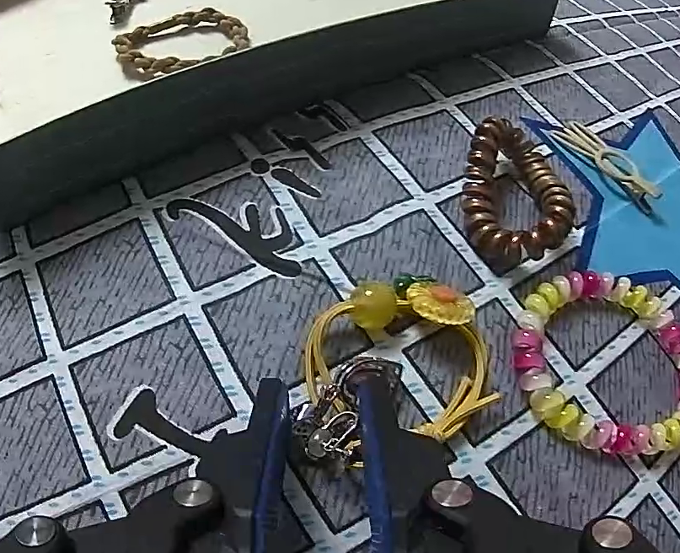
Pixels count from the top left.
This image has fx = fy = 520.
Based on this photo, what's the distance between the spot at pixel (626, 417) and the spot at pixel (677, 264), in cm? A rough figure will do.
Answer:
7
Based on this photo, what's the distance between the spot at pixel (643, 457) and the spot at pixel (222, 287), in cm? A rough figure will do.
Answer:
14
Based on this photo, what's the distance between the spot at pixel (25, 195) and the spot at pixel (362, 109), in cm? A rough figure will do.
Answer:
13
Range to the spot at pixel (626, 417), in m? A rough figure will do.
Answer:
0.14
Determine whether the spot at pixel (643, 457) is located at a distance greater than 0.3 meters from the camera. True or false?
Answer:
False.
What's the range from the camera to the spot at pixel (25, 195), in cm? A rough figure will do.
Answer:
15
